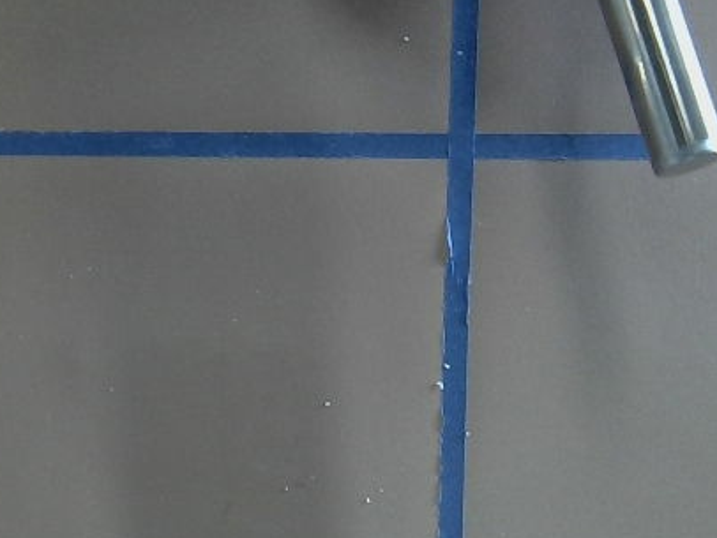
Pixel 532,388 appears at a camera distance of 32 centimetres.
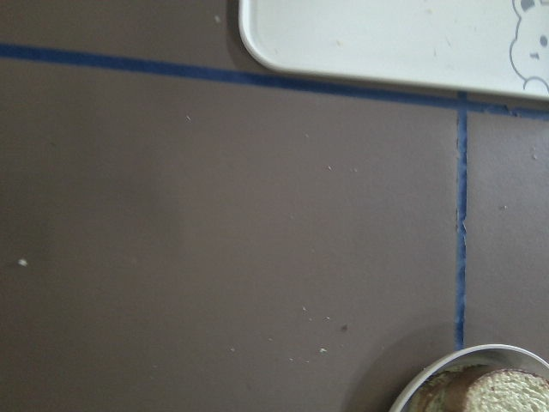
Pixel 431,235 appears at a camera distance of 33 centimetres.
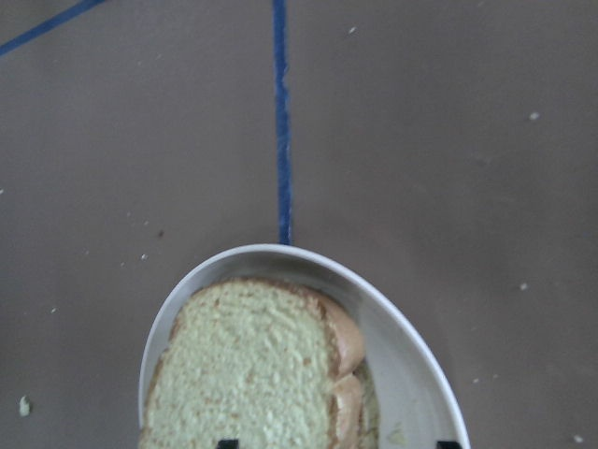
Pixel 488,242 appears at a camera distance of 20 centimetres.
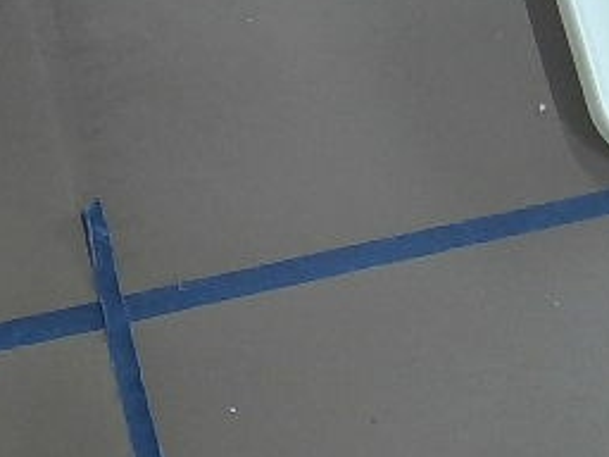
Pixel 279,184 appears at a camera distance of 41 centimetres.
